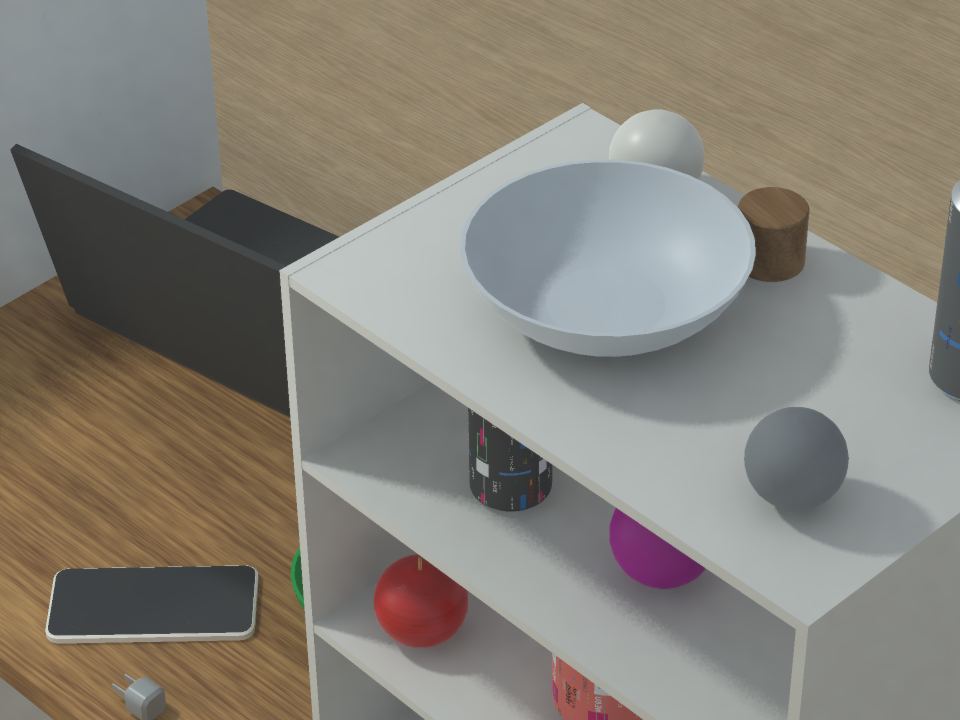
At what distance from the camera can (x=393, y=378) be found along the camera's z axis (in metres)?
1.725

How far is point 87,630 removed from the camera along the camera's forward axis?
2001 millimetres

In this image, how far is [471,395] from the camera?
1.510 meters

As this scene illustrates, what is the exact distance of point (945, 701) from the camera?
5.042 feet

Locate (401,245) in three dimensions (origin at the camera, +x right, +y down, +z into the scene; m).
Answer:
(-0.049, -0.071, 1.623)

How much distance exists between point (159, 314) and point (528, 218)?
689 millimetres

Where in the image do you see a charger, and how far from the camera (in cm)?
(143, 697), 192.2 cm

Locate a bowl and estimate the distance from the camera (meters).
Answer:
(607, 255), 1.604 meters

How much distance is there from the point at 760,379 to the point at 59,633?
0.712m

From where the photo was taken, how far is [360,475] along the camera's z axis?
5.522ft

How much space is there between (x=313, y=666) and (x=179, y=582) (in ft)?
0.833

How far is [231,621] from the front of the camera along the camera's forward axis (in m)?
2.007

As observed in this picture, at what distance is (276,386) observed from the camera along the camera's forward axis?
217.8cm

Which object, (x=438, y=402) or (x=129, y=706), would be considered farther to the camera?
(x=129, y=706)

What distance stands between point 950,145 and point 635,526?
7.835 ft

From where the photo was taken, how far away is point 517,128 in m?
3.881

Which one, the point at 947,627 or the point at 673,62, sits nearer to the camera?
the point at 947,627

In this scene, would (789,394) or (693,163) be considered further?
(693,163)

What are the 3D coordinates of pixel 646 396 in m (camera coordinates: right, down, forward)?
(0.097, 0.021, 1.508)
